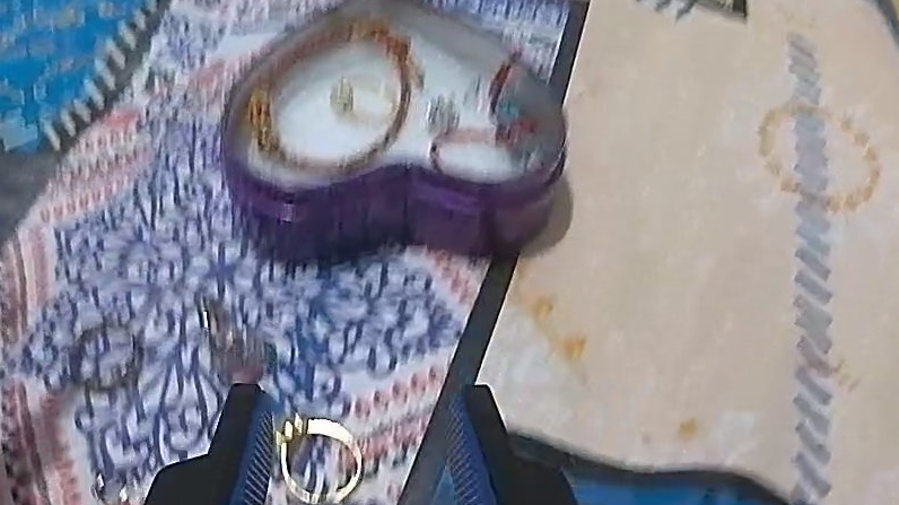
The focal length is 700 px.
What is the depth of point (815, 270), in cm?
19.2
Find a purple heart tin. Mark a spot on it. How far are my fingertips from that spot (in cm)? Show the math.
Where the fingertips would meet: pixel (355, 428), depth ≈ 12.9 cm
Purple heart tin: pixel (387, 119), depth ≈ 21.1 cm
Ahead = object depth − fingertip depth = 21.1 − 12.9 = 8.2 cm
Right of the fingertips ≈ 1.1 cm
Down from the fingertips ≈ -7.2 cm
Straight-line distance = √(ahead² + right² + down²) = √(8.2² + 1.1² + (-7.2)²) = 11.0 cm
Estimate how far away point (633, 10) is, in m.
0.27
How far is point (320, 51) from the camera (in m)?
0.22
